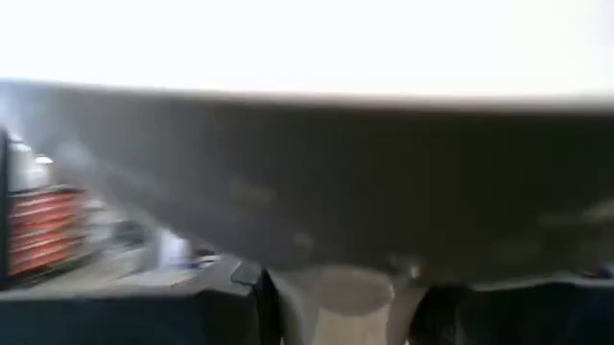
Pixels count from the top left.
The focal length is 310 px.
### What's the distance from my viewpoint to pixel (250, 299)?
5.4 centimeters

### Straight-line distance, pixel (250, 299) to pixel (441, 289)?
4.1 centimeters

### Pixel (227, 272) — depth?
6.2 centimeters

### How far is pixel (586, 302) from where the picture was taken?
3.6 centimeters

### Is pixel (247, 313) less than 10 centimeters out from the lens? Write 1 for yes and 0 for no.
1

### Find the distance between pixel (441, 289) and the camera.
6.6 centimeters

